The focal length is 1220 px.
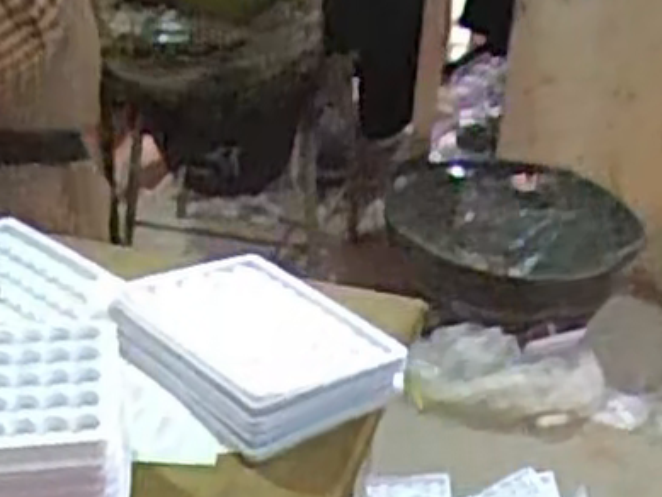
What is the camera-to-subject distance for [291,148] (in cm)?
208.4

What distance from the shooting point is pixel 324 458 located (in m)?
0.59

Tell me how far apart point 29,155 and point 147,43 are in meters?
0.72

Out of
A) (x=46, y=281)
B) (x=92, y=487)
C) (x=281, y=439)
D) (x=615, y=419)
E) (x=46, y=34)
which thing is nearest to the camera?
(x=92, y=487)

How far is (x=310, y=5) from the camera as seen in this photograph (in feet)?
5.91

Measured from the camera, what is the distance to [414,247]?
6.440ft

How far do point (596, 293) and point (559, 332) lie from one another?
0.377 feet

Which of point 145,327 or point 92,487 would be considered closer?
point 92,487

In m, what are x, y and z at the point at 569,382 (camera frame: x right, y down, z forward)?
(0.357, 0.200, 1.820)

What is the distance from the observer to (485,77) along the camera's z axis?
2.73 m

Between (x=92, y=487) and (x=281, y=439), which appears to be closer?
(x=92, y=487)

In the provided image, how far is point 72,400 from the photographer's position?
47.6 centimetres

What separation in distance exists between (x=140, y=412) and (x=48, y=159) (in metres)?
0.52

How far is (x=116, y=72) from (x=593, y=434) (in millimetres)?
868

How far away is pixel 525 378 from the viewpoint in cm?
178.2

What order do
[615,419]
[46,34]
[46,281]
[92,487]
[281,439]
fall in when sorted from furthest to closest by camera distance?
[615,419], [46,34], [46,281], [281,439], [92,487]

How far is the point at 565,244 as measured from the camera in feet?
6.72

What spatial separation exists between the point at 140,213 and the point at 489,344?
70.1cm

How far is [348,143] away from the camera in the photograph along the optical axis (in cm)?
244.5

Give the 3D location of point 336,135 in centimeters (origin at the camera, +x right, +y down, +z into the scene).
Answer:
(1.0, -22.2, 240.0)

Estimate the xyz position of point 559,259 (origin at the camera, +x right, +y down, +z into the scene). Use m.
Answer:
(0.385, 0.019, 2.052)

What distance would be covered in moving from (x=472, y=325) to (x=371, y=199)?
569mm

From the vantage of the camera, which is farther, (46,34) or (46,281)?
(46,34)
